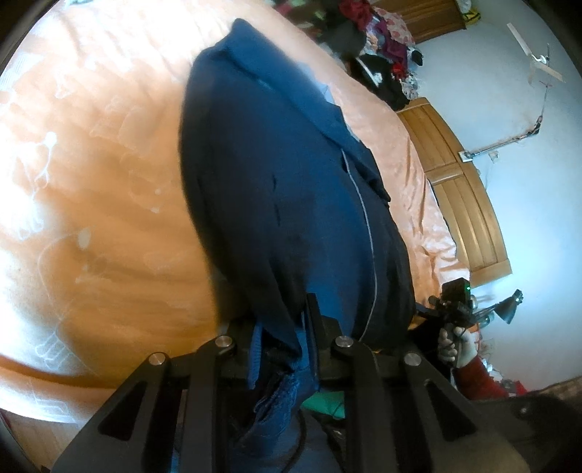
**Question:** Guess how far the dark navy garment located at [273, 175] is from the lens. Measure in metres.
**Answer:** That's 0.168 metres.

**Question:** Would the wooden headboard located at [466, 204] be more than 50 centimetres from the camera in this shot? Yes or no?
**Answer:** yes

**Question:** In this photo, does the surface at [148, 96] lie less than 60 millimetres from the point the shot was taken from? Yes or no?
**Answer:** no

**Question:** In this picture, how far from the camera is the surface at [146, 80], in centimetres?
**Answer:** Looks like 11.2 centimetres.

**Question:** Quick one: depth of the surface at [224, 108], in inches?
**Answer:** Maybe 6.4 inches.

